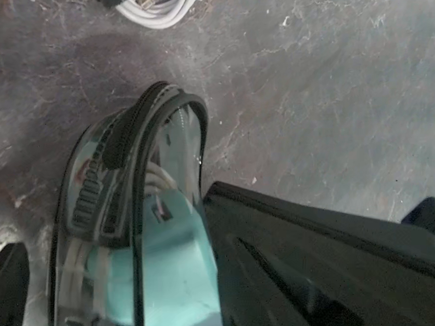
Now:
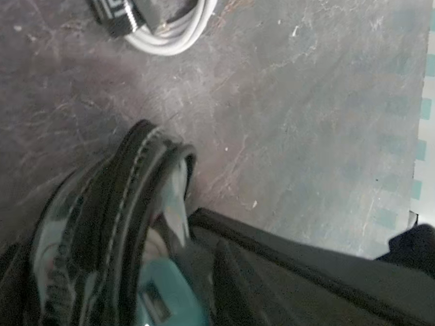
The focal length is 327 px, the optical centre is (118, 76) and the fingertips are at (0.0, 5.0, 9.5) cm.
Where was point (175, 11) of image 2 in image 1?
out of view
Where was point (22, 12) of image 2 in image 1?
out of view
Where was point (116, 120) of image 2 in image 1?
[114, 82]
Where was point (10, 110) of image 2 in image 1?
[26, 63]
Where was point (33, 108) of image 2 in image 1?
[44, 64]
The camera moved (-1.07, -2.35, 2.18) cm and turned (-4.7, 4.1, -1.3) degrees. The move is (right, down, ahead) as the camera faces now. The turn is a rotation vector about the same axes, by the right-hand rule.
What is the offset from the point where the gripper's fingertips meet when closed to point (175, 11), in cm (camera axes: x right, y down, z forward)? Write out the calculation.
Same point in image 1: out of view, so can't triangulate
Estimated depth ≈ 12.8 cm
Right of the camera = (x - centre x) × depth / focal length = (175 - 118) × 12.8 / 327 = 2.2 cm
Down from the camera = (y - centre y) × depth / focal length = (11 - 76) × 12.8 / 327 = -2.5 cm
Offset = (right, down, depth) - fingertips = (2.2, -2.5, 12.8) - (0.0, 5.0, 9.5) = (2.2, -7.5, 3.3) cm
Between the fingers? no
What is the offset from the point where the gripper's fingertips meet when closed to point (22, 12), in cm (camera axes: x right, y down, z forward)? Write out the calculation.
Same point in image 1: out of view, so can't triangulate
Estimated depth ≈ 9.0 cm
Right of the camera = (x - centre x) × depth / focal length = (22 - 118) × 9.0 / 327 = -2.6 cm
Down from the camera = (y - centre y) × depth / focal length = (12 - 76) × 9.0 / 327 = -1.8 cm
Offset = (right, down, depth) - fingertips = (-2.6, -1.8, 9.0) - (0.0, 5.0, 9.5) = (-2.6, -6.8, -0.5) cm
Between the fingers? no
